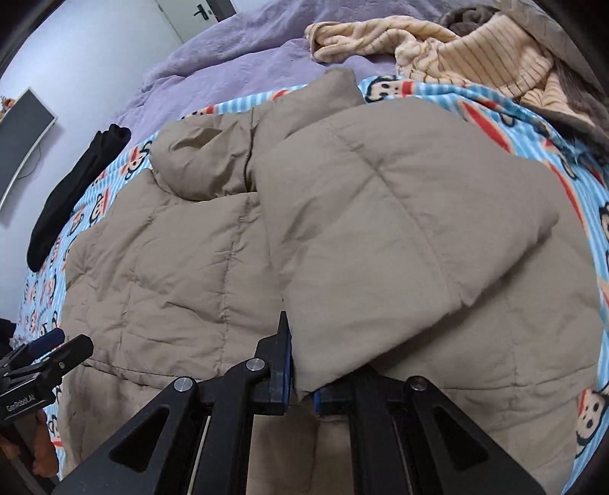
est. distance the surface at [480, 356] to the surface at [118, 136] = 726 mm
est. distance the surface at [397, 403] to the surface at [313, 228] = 79 mm
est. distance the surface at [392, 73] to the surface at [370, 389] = 380 mm
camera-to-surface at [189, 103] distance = 379 mm
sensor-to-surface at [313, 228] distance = 105 mm
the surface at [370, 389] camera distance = 63 mm
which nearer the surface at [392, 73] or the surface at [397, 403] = the surface at [397, 403]
